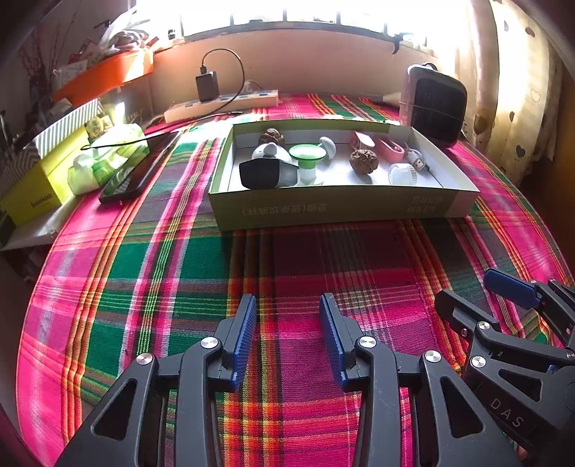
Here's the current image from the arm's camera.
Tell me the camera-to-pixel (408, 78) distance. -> 9.0 inches.
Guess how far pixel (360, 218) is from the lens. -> 6.4 inches.
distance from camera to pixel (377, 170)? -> 8.6 inches.
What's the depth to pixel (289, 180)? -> 5.8 inches.
